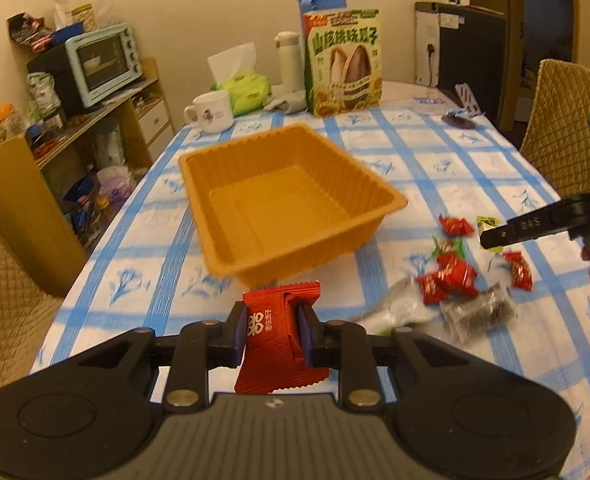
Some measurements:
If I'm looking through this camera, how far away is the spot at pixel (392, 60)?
Around 117.3 centimetres.
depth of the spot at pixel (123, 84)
107.3 centimetres from the camera.
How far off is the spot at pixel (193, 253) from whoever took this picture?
Depth: 37.7 centimetres.
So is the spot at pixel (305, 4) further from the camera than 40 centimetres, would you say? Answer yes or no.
yes
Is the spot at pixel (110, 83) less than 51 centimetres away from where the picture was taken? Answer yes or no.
no
